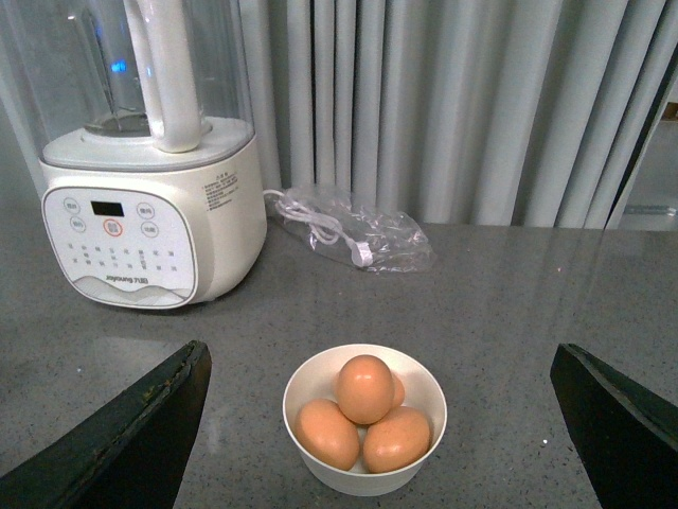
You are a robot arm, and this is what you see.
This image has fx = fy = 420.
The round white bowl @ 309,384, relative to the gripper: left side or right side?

left

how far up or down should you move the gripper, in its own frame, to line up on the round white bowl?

18.5 cm down

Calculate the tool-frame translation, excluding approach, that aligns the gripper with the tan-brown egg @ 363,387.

0.8 cm right, 14.5 cm down

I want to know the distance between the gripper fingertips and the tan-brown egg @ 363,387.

~19.2 cm

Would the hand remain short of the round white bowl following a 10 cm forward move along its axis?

yes

